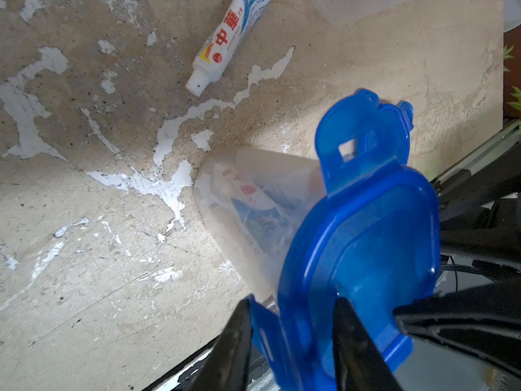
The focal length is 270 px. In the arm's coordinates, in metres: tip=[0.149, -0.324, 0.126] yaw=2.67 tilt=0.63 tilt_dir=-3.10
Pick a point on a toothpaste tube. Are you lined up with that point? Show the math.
Toothpaste tube: at (229, 30)
Where the gripper would land if lowered straight down: (292, 315)
Offset right in the image: about 0.023 m (measured parallel to the ground, though from here the point appears left of the landing spot)
Offset up in the image: about 0.117 m
Image right, in the arm's axes = (cos(yaw), sin(yaw)) = (cos(2.67), sin(2.67)) = (-0.891, 0.454)
Image up, in the arm's axes = (-sin(yaw), cos(yaw)) = (-0.454, -0.891)
Move = offset right * image right + offset up * image up = 0.023 * (-0.891, 0.454) + 0.117 * (-0.454, -0.891) = (-0.074, -0.094) m
Target = tip + move = (0.149, -0.324) + (-0.074, -0.094) = (0.075, -0.418) m
Distance to move = sqrt((-0.074)^2 + (-0.094)^2) = 0.120 m
Lined up (within 0.02 m)? 0.120 >= 0.02, so no
